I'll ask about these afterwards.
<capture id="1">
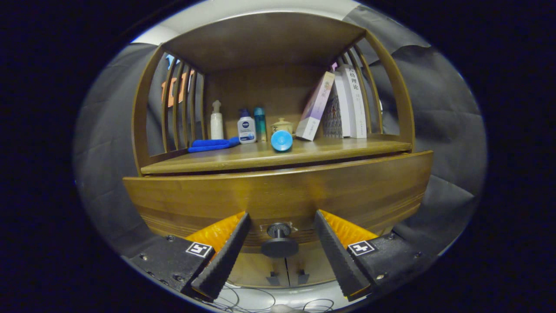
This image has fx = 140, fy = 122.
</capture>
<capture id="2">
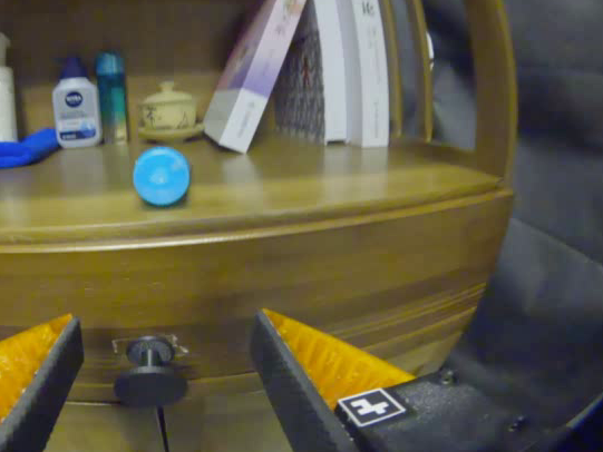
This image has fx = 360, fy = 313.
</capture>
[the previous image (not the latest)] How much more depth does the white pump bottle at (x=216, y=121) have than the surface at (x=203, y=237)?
393 millimetres.
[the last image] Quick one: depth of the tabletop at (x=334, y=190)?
230 millimetres.
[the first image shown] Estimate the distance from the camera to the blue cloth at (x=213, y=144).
385 millimetres.
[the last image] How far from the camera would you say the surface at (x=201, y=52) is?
459 millimetres.
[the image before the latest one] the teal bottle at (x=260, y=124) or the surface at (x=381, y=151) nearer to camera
The surface at (x=381, y=151).
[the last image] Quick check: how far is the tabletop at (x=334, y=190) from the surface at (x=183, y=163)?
98 millimetres.
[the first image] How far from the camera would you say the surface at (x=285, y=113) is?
528 millimetres.
